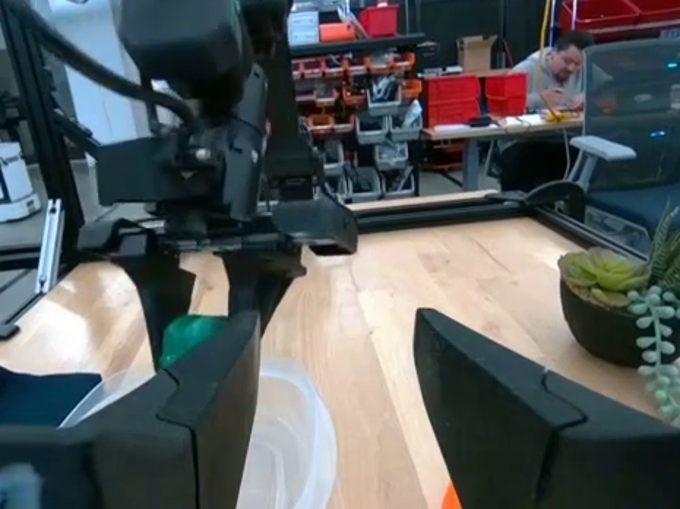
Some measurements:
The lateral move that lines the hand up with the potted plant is 24.1 cm to the right.
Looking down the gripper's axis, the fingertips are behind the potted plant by 20.5 cm.
